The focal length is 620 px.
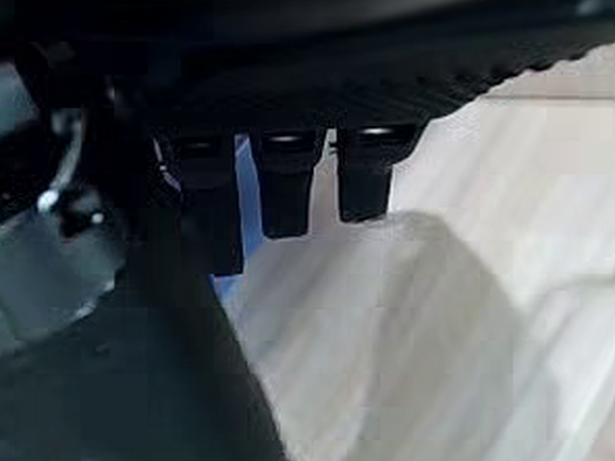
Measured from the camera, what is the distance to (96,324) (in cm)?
5.0

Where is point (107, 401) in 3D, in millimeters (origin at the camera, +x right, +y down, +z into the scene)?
(-18, 15, 52)

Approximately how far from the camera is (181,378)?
0.181 feet

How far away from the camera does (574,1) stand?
4.9cm

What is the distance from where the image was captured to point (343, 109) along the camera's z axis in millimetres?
57

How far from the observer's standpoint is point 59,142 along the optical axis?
0.155 ft

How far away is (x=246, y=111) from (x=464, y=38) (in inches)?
0.70

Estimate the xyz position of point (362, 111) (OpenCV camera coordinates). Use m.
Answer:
(0.005, -0.010, 0.058)

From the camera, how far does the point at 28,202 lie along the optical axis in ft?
0.148

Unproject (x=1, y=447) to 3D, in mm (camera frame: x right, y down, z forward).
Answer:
(-28, 20, 53)

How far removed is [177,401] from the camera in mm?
55

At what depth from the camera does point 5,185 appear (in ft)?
0.150

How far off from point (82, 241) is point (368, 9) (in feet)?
0.088

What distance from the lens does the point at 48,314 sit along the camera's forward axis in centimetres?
4.8
